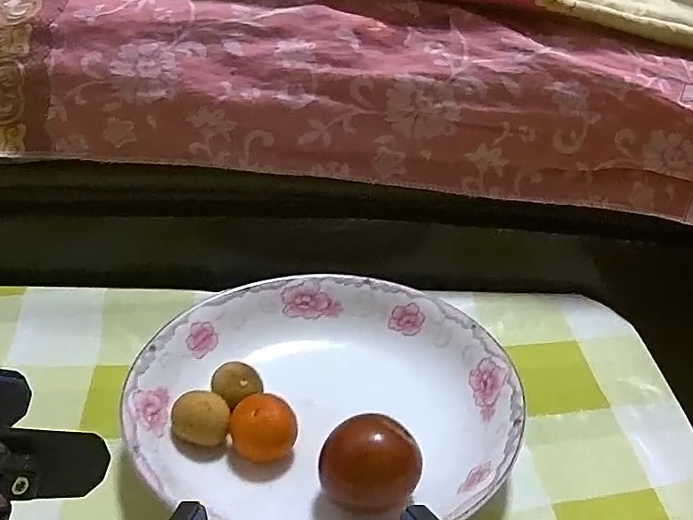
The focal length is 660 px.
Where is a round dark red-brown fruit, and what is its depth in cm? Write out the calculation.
Pixel: (372, 464)
Endpoints: (333, 501), (406, 429)
Span in pixels = √((406 - 333)² + (501 - 429)²) = 103 px
Real span ≈ 4.1 cm
Distance = focal length · real span / span in pixels = 660 · 4.1 / 103 = 26.3 cm
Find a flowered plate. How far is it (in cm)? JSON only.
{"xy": [343, 347], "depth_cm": 35.4}
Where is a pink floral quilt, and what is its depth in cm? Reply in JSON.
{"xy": [427, 94], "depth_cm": 34.8}
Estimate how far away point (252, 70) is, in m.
0.35
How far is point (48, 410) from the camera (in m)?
0.33
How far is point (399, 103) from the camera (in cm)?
35.2
